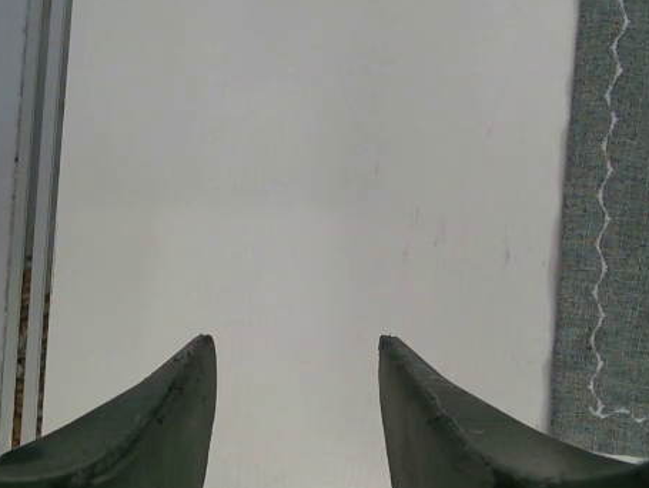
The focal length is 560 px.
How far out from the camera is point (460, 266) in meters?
0.277

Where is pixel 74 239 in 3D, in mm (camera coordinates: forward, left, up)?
(313, 143, 3)

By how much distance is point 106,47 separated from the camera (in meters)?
0.317

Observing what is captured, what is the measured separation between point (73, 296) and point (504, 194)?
0.788 feet

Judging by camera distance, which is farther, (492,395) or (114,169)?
(114,169)

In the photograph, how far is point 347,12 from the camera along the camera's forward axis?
295 millimetres

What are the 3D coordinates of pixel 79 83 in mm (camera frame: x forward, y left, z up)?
(318, 141, 92)

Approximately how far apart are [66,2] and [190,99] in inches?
4.44

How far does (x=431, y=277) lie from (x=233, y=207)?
0.110 meters

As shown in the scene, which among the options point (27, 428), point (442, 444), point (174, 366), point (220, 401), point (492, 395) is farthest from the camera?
point (27, 428)

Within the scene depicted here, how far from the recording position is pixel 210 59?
1.004ft

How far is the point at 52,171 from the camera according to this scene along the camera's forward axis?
0.337 metres

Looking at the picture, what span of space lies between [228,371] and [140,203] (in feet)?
0.346

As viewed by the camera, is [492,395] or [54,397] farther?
[54,397]

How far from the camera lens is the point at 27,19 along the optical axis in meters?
0.371

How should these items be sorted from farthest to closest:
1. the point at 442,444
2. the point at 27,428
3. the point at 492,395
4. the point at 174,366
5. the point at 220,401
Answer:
1. the point at 27,428
2. the point at 220,401
3. the point at 492,395
4. the point at 174,366
5. the point at 442,444

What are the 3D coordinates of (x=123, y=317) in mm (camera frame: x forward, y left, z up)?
(305, 113, -41)

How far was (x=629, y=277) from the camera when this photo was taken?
0.867ft

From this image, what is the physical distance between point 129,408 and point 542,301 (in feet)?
0.740

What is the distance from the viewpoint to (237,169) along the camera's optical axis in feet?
0.982

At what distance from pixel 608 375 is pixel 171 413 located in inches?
9.24

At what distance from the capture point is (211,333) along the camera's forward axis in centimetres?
29.6

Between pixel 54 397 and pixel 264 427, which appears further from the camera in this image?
pixel 54 397
